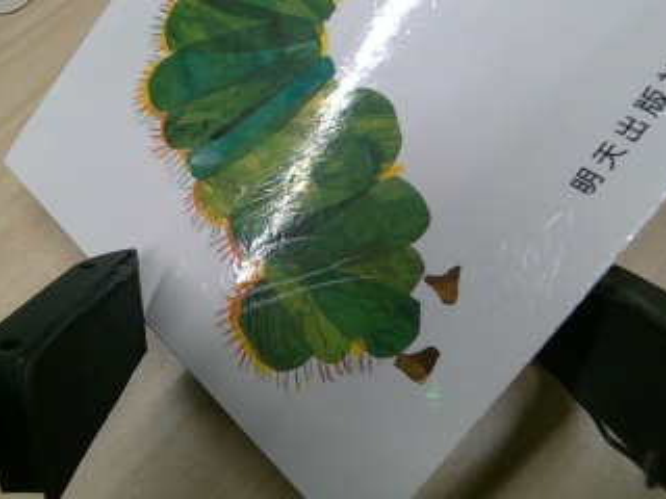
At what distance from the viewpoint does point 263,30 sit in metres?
0.098

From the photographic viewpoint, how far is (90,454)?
0.100 meters

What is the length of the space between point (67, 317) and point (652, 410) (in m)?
0.087

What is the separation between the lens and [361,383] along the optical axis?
7.7cm

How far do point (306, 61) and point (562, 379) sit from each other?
0.080 meters

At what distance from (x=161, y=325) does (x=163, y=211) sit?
26 mm

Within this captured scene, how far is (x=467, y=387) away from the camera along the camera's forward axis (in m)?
0.073

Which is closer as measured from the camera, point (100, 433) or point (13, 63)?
point (100, 433)

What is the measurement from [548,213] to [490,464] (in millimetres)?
53

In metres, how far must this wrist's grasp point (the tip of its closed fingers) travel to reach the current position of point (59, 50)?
0.133

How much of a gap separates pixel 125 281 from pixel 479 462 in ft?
0.256

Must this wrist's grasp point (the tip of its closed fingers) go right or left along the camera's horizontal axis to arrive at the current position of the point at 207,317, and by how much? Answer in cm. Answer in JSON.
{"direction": "left", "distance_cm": 2.7}

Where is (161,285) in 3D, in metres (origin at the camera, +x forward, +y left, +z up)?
(0.088, 0.034, -0.007)

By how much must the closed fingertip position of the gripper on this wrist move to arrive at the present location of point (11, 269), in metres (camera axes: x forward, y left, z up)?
(0.007, 0.092, 0.002)

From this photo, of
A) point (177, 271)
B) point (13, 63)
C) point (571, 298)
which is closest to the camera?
point (571, 298)

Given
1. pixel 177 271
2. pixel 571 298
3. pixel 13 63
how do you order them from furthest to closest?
pixel 13 63 → pixel 177 271 → pixel 571 298

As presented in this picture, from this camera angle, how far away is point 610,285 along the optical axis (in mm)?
76

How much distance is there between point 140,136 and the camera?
0.336 feet

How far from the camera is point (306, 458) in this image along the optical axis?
0.257 feet

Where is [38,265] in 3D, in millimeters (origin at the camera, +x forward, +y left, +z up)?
(120, 83, -4)

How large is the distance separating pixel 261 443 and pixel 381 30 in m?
0.082

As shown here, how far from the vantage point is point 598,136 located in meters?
0.075

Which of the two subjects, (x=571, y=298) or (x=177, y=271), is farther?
(x=177, y=271)

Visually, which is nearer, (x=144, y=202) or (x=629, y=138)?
(x=629, y=138)

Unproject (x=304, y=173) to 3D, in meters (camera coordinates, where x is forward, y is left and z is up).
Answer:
(0.088, 0.006, 0.015)

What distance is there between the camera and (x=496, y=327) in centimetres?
7.3

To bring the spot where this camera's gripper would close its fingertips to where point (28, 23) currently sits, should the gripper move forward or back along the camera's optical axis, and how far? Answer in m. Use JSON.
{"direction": "forward", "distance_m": 0.048}
